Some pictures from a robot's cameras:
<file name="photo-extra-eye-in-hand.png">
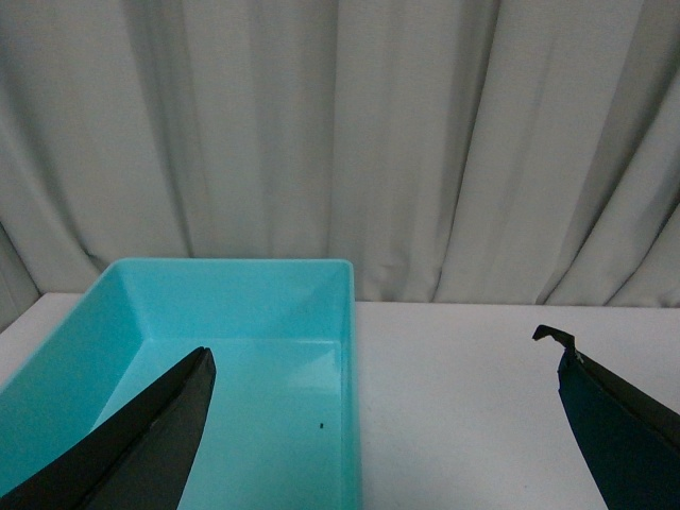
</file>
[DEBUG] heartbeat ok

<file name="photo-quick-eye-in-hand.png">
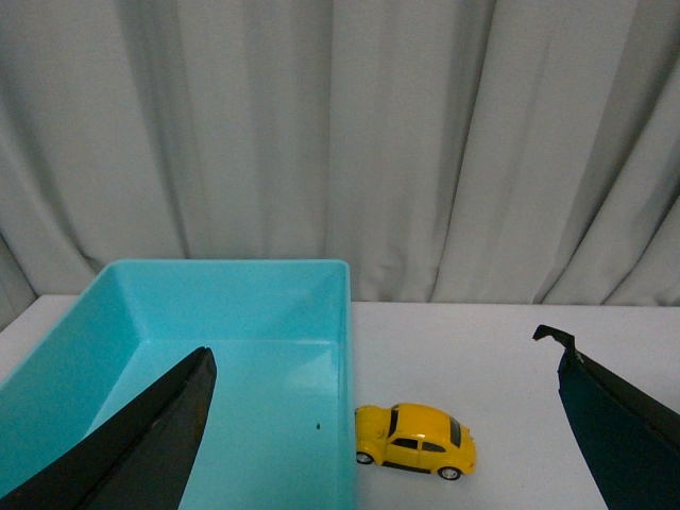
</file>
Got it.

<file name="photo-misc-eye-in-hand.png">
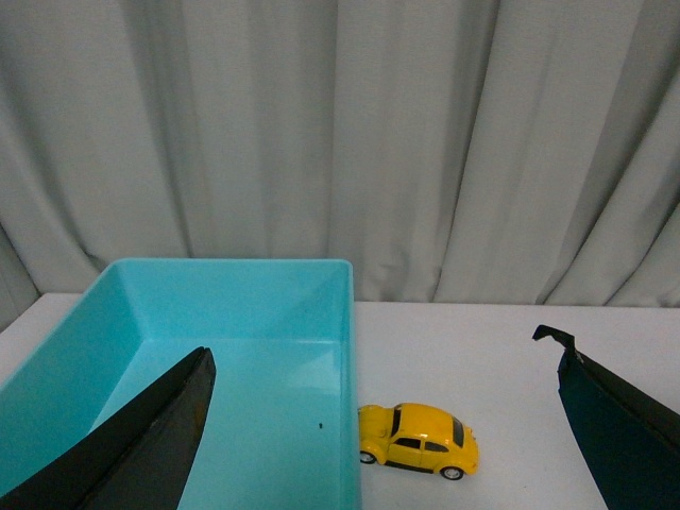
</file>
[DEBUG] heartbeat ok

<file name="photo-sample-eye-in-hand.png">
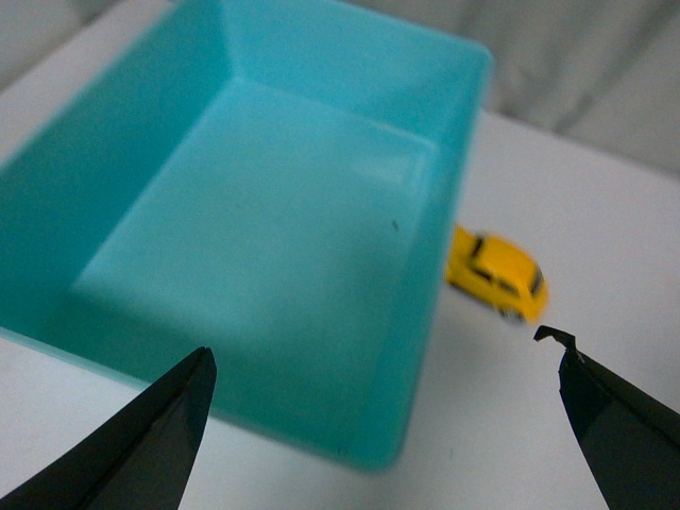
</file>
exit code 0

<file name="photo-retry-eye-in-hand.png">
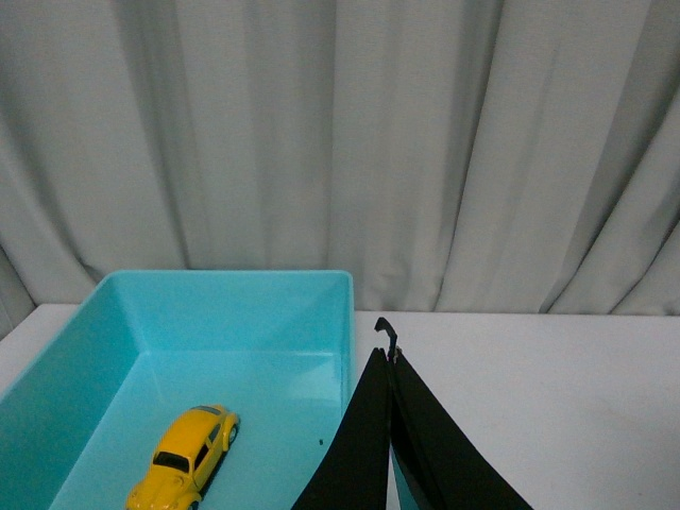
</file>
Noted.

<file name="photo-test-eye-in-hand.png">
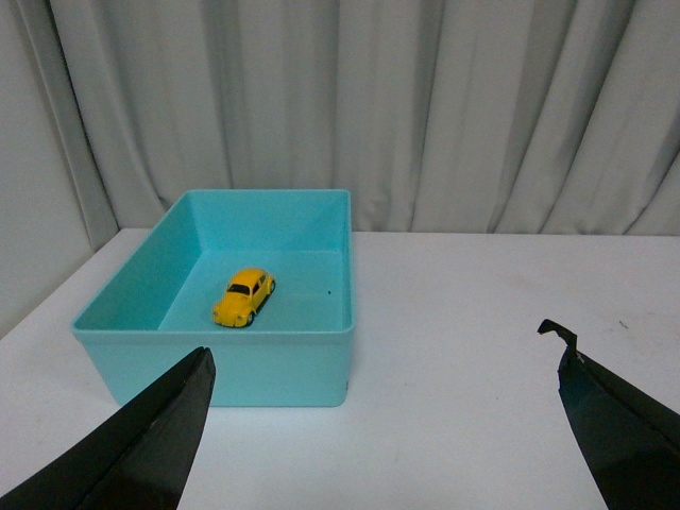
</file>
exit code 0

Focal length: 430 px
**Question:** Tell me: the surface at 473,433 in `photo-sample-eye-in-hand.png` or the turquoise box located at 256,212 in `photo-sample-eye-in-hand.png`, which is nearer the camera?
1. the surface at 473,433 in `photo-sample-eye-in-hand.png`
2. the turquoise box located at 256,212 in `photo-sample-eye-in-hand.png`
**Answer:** 1.

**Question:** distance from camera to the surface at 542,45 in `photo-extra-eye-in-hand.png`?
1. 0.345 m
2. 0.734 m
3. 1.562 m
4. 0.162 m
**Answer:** 1.

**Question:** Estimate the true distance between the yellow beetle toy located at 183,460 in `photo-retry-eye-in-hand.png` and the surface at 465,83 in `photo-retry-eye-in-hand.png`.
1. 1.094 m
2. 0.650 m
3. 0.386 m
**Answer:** 3.

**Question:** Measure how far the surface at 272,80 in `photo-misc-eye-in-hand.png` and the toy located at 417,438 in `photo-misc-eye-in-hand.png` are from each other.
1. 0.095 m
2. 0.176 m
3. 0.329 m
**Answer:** 3.

